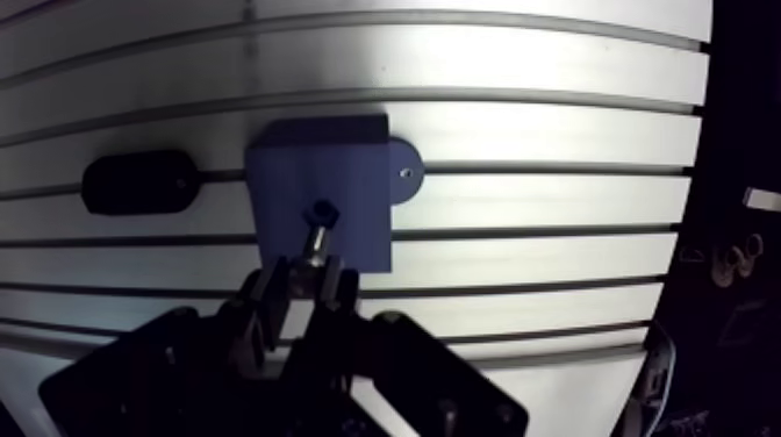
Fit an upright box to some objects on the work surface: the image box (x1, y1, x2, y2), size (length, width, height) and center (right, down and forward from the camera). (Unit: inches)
- black plastic part: [81, 150, 202, 215], [3.9, 1.7, 0.7], [-7.2, -1.1, 11.3] in

